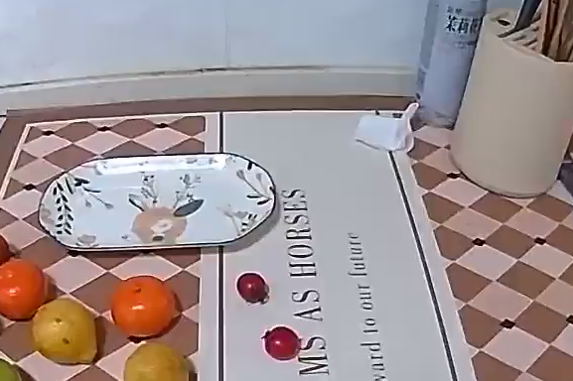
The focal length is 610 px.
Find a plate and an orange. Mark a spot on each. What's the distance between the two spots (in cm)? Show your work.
Plate: at (125, 201), depth ≈ 73.1 cm
Orange: at (142, 300), depth ≈ 58.5 cm
Gap in the image plane ≈ 12.0 cm
Depth gap = 73.1 - 58.5 = 14.6 cm
Straight-line distance = √(gap in the image plane² + depth gap²) = √(12.0² + 14.6²) = 18.9 cm
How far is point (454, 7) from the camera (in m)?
0.70
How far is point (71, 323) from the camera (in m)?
0.56
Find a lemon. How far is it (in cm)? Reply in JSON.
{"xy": [153, 372], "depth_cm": 53.3}
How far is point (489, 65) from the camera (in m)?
0.65
